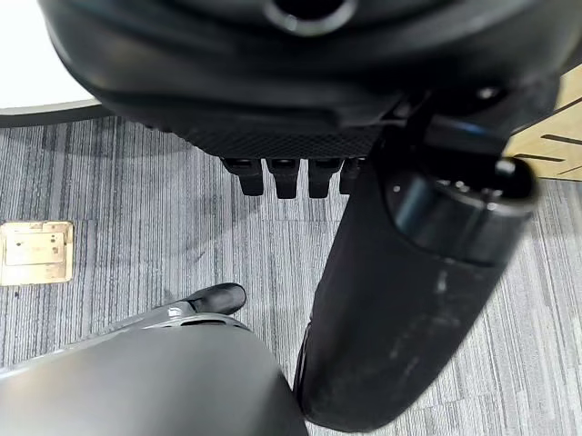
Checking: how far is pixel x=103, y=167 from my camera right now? About 580 millimeters
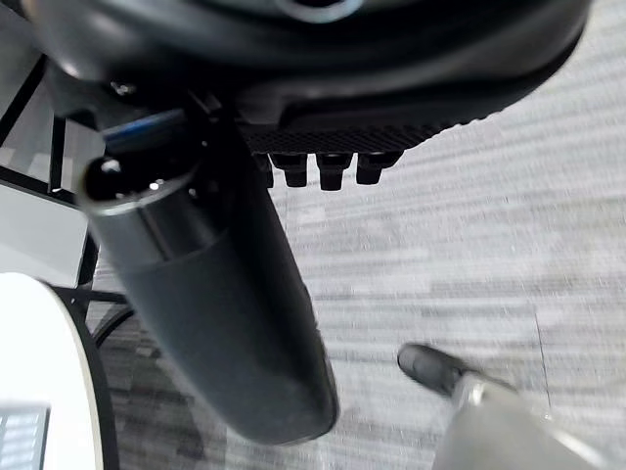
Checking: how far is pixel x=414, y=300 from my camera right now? About 608 millimeters
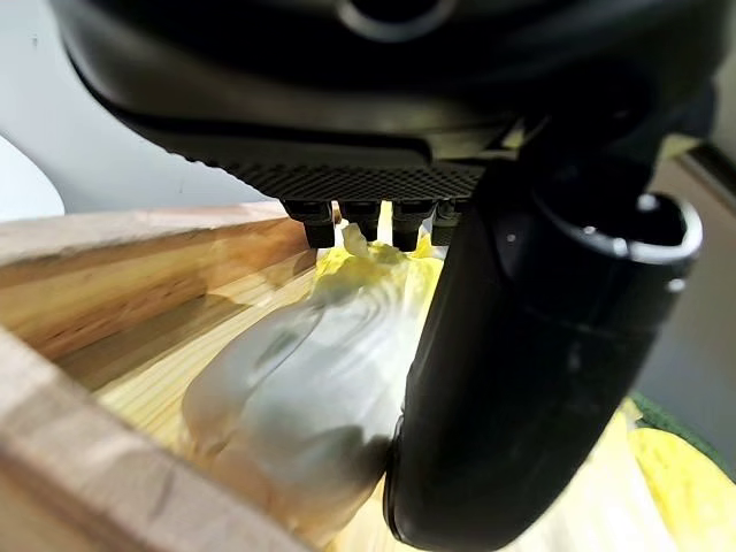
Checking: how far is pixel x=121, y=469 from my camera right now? About 64 millimeters
